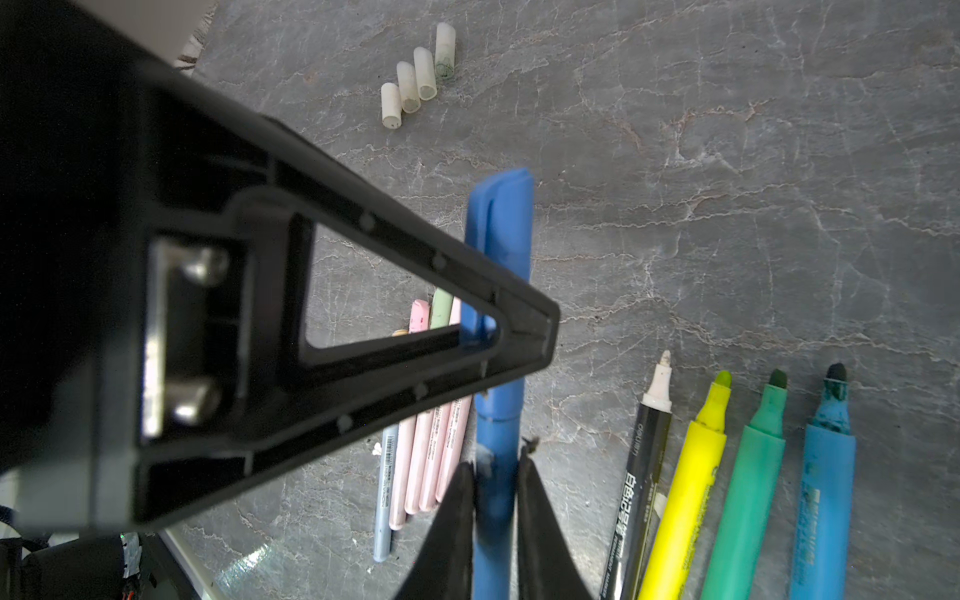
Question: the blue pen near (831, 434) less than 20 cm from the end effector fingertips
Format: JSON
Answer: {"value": true}

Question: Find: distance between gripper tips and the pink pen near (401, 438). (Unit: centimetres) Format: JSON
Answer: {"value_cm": 14.6}

